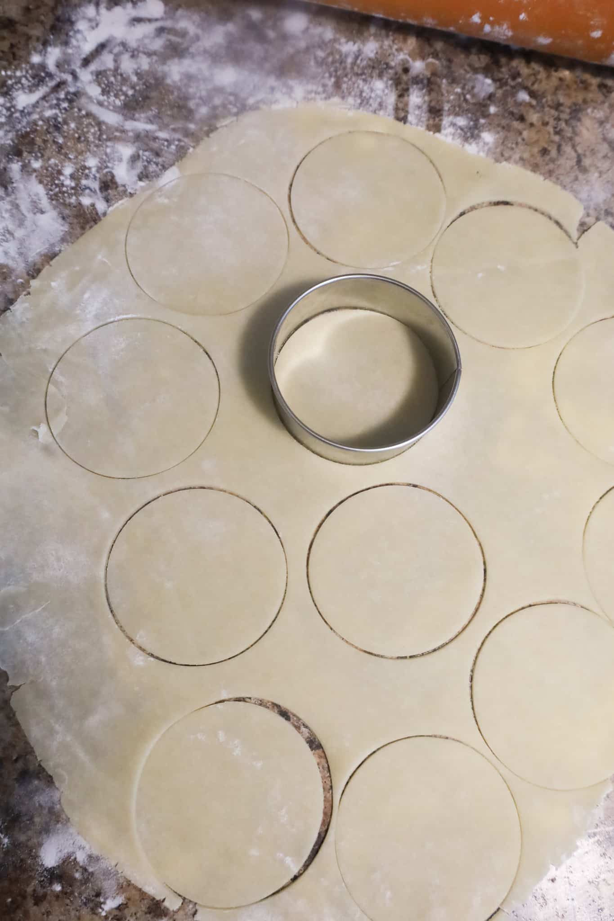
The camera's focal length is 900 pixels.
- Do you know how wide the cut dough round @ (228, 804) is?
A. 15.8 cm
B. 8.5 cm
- B. 8.5 cm
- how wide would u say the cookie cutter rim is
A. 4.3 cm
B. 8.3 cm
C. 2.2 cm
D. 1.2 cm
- B. 8.3 cm
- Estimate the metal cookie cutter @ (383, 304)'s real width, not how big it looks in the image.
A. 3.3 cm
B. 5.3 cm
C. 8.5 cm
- C. 8.5 cm
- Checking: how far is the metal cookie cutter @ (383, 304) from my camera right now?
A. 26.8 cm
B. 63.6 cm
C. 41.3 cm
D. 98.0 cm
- C. 41.3 cm
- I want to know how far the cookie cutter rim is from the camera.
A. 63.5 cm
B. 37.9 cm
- B. 37.9 cm
